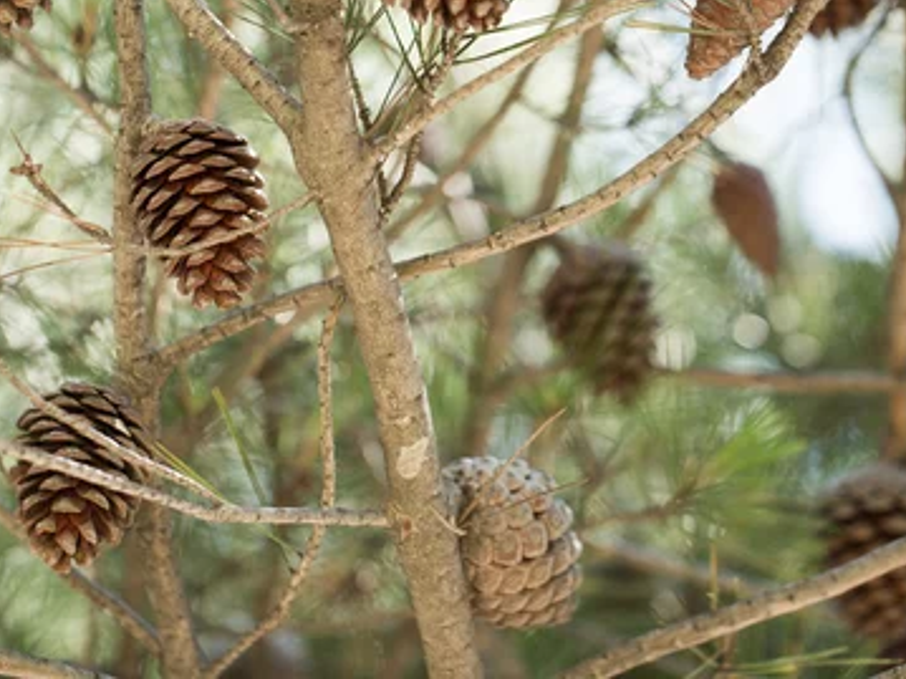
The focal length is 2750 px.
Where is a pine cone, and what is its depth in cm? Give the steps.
Pixel: (69, 498)
Endpoints: (61, 571), (94, 384)
Size in pixels = sqrt((94 - 61)^2 + (571 - 384)^2) = 190 px
Actual size ≈ 7.2 cm
Distance from the camera = focal length * actual size / size in pixels = 2750 * 7.2 / 190 = 104.2 cm
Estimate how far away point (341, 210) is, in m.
1.04
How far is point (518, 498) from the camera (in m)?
1.10
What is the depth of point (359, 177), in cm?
104.1
